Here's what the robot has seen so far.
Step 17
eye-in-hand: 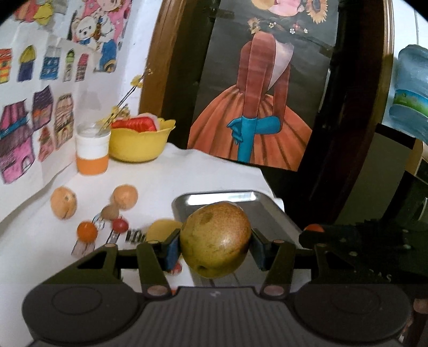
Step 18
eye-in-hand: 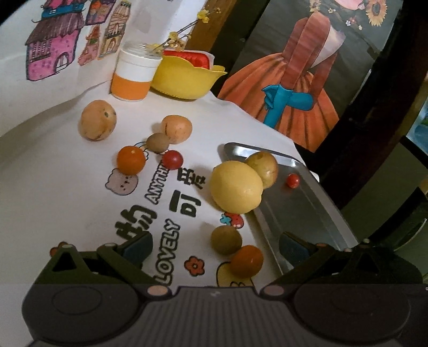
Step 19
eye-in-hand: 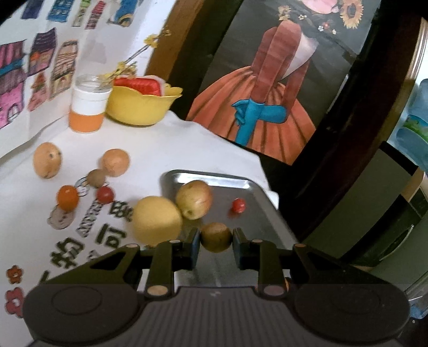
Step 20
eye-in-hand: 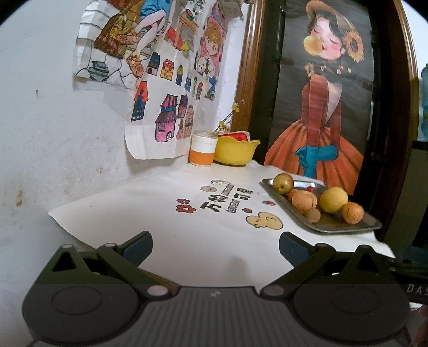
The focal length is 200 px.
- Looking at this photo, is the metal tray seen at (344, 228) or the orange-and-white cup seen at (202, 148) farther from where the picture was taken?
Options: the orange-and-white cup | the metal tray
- the orange-and-white cup
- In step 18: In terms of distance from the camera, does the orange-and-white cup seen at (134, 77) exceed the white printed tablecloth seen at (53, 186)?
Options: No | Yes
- Yes
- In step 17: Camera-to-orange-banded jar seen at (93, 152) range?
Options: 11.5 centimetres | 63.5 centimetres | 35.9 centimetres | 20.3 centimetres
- 35.9 centimetres
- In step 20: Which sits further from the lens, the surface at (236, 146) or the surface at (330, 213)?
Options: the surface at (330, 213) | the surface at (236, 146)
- the surface at (236, 146)
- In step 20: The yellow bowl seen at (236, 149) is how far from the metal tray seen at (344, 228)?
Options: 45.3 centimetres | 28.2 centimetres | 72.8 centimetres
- 45.3 centimetres
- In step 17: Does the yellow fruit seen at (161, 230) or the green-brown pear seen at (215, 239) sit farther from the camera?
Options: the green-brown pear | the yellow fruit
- the yellow fruit
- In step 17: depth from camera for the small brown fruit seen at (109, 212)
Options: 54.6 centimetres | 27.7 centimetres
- 27.7 centimetres
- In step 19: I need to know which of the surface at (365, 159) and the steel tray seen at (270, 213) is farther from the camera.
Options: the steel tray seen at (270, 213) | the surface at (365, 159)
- the surface at (365, 159)
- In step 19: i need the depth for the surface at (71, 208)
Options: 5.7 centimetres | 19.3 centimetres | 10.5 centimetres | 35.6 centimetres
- 19.3 centimetres
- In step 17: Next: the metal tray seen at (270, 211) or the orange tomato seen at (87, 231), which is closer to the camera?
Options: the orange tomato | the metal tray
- the orange tomato
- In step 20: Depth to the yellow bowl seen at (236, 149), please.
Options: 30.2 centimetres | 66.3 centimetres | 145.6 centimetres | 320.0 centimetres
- 66.3 centimetres
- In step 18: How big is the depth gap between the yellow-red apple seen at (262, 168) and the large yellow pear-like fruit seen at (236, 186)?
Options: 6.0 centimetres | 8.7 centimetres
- 6.0 centimetres
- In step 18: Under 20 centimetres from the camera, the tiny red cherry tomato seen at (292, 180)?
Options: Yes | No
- No
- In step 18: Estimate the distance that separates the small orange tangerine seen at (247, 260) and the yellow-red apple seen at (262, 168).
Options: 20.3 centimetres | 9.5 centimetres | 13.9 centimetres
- 13.9 centimetres
